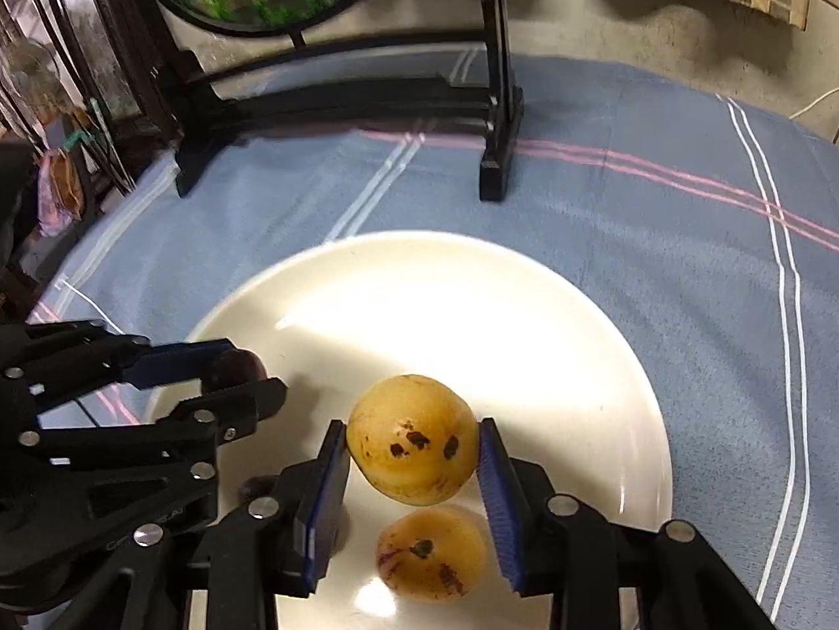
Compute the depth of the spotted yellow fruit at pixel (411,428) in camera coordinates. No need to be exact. 0.10 metres from the camera.
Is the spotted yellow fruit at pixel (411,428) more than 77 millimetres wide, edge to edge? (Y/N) N
